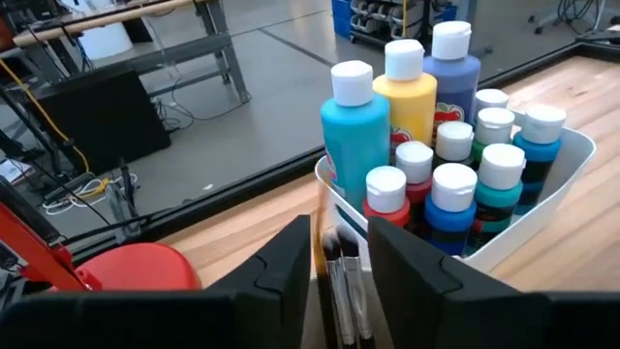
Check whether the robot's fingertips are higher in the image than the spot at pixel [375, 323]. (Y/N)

Y

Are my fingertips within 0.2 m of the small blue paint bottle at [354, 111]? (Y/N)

Y

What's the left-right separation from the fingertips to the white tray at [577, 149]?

Right 20.4 cm

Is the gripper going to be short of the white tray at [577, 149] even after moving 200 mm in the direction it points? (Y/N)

N

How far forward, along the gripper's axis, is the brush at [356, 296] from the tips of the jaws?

1.5 cm

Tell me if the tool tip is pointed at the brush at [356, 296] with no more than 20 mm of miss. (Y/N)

N

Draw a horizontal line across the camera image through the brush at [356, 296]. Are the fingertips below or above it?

Above

